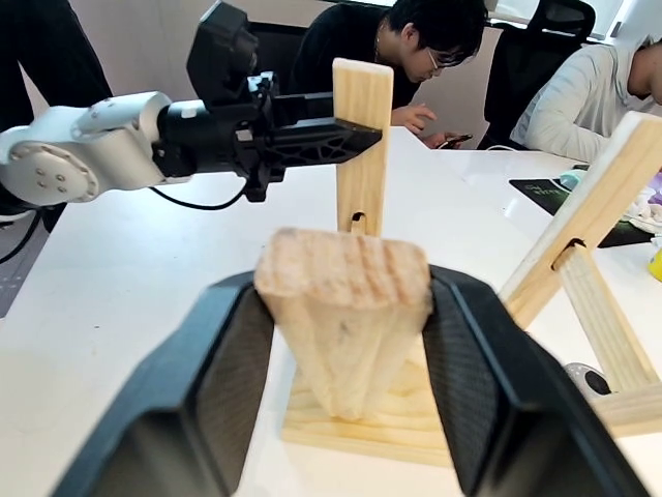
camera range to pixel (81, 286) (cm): 32.5
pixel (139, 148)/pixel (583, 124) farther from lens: pixel (583, 124)
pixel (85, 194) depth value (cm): 23.7
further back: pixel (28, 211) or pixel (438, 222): pixel (438, 222)
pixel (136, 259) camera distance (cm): 36.0
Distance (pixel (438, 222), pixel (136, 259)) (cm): 41.0
